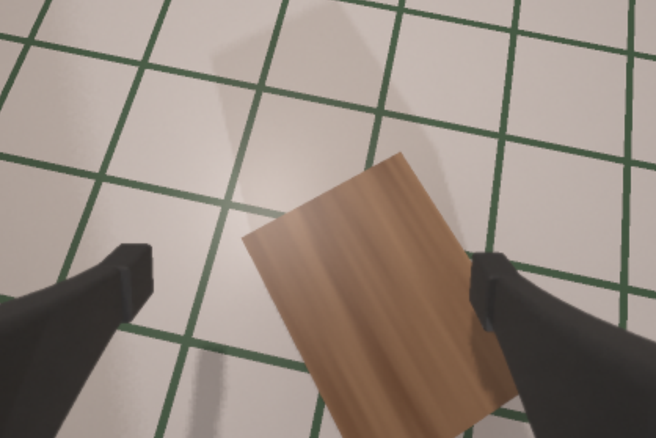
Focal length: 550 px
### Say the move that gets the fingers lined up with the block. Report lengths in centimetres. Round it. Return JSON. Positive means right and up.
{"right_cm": 2, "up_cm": -2}

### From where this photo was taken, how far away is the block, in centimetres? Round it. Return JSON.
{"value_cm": 16}

